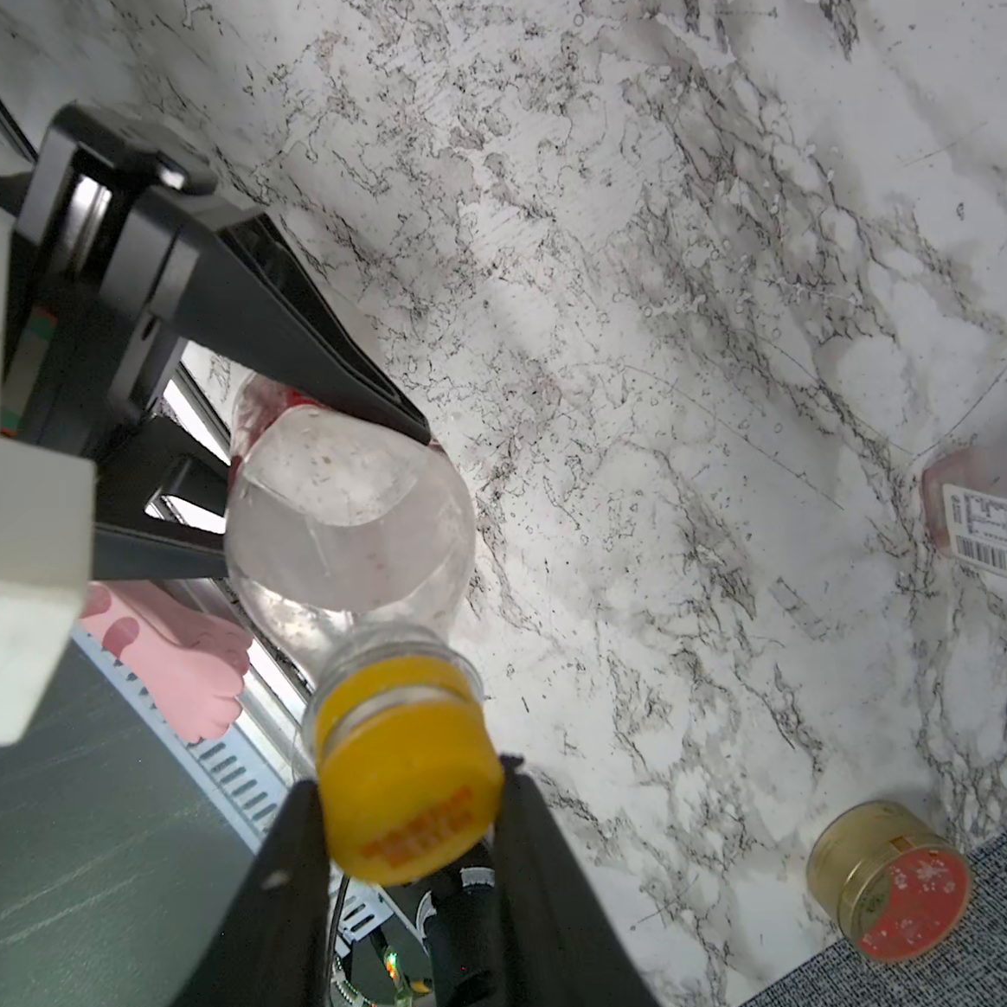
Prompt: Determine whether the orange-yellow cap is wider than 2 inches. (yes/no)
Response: no

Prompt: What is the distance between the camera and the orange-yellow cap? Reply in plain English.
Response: I'd estimate 3.1 inches.

